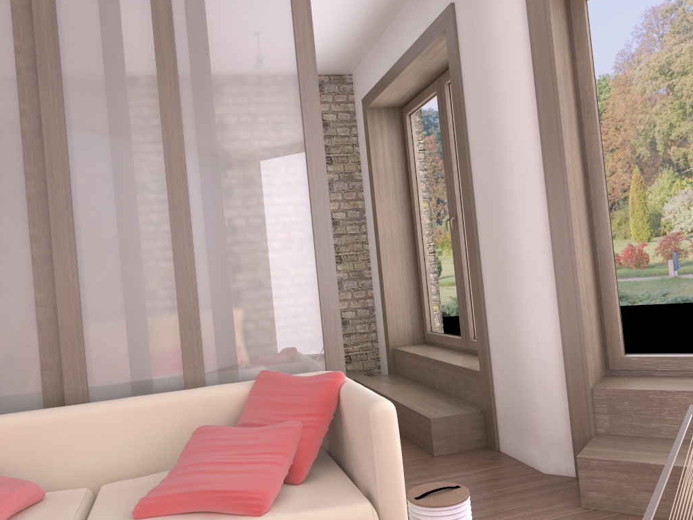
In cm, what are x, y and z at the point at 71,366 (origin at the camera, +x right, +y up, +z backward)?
(-128, -49, -280)

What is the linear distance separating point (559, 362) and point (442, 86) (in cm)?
257

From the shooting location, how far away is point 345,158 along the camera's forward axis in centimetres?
611

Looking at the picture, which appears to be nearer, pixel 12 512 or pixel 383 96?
pixel 12 512

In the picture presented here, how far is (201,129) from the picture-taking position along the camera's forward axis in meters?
2.98

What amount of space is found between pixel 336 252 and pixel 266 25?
3.17 metres

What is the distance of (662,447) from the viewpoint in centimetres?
286

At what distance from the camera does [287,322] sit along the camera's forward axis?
9.96 feet

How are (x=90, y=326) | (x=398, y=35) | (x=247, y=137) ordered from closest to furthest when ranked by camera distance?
(x=90, y=326), (x=247, y=137), (x=398, y=35)

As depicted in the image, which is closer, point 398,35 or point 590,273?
point 590,273

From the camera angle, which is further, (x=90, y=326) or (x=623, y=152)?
(x=623, y=152)

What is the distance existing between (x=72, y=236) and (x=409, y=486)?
2191 mm

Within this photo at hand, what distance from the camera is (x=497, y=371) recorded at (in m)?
3.76

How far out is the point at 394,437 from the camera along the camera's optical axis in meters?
2.06

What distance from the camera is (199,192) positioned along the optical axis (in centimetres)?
296

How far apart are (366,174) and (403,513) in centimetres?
429

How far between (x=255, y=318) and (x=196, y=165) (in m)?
0.81

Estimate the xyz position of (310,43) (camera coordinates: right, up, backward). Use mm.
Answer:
(-187, 1119, -3126)

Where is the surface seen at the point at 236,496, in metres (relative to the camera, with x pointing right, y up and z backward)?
(-0.36, -0.78, -1.98)

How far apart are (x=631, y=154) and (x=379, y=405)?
225cm

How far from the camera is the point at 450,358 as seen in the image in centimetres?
468

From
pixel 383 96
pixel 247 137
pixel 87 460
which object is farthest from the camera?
pixel 383 96

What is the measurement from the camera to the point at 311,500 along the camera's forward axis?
2.08 meters
